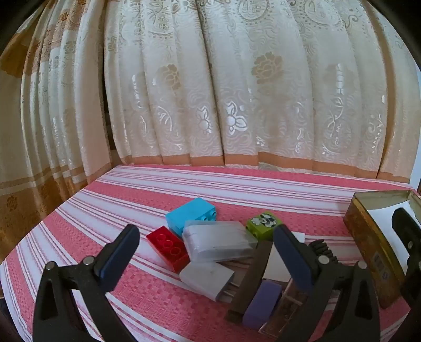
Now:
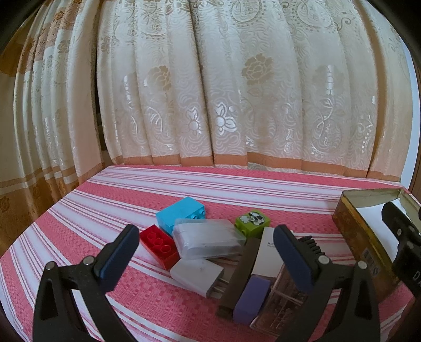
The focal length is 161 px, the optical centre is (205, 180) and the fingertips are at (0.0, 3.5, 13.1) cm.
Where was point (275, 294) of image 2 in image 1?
[286, 299]
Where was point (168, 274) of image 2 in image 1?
[178, 277]
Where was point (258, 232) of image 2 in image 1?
[270, 234]
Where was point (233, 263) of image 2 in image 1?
[244, 266]
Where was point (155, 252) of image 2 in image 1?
[164, 254]
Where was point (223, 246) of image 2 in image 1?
[234, 249]
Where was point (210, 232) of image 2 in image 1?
[220, 235]
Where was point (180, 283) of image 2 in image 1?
[189, 286]
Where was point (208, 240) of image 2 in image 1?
[218, 242]
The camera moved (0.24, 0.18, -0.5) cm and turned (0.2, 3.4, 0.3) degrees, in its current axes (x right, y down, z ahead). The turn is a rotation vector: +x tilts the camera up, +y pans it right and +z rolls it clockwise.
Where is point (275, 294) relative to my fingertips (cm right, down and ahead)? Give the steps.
Match in image 1: (286, 299)
Lens distortion: too large to triangulate
Estimated depth: about 9.9 cm
Right of the camera: about 5.8 cm
Down from the camera: about 9.4 cm
Offset = (right, down, depth) - fingertips = (5.8, 9.4, 9.9) - (0.0, 3.5, 13.1) = (5.8, 5.9, -3.2) cm
If I closed now, would that point be between the fingertips? no
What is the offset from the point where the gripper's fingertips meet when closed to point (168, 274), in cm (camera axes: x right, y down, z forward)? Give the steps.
Match in image 1: (178, 277)
Lens distortion: too large to triangulate
Estimated depth: about 16.5 cm
Right of the camera: about -4.4 cm
Down from the camera: about 11.2 cm
Offset = (right, down, depth) - fingertips = (-4.4, 11.2, 16.5) - (0.0, 3.5, 13.1) = (-4.4, 7.7, 3.4) cm
If I closed now, would that point be between the fingertips? no
